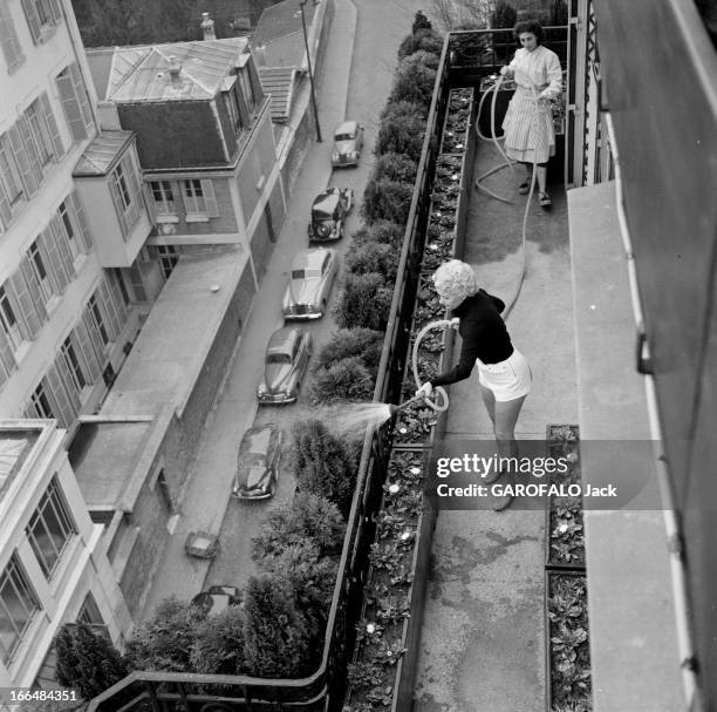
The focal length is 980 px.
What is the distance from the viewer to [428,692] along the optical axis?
30.7 ft

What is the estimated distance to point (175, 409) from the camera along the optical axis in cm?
2573

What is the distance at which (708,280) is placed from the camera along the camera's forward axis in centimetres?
263

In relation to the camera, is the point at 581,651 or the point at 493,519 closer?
the point at 581,651

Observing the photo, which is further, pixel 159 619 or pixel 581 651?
pixel 159 619

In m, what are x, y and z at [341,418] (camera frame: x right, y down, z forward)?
(-0.22, 0.79, 12.47)

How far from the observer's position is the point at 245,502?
1016 inches

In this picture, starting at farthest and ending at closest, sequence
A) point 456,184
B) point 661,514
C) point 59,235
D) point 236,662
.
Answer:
point 59,235, point 456,184, point 236,662, point 661,514

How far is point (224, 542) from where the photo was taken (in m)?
24.8

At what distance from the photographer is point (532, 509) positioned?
1067cm

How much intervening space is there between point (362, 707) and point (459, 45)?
1531 cm

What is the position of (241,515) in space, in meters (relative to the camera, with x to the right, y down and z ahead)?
(-3.03, 4.14, 25.52)

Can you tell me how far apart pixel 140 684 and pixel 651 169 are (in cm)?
881

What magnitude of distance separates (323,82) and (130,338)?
2216 cm

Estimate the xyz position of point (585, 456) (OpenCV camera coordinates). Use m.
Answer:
(1.54, 0.68, 6.65)

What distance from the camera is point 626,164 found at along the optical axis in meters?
5.39

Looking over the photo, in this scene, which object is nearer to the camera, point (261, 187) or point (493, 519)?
point (493, 519)

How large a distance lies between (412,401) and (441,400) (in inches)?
43.8

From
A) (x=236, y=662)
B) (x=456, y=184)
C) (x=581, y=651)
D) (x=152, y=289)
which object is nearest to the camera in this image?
(x=581, y=651)

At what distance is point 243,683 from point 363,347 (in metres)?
5.88

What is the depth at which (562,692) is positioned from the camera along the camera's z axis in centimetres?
831

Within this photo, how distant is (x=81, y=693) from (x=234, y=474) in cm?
1536

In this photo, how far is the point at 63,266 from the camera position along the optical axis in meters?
27.0
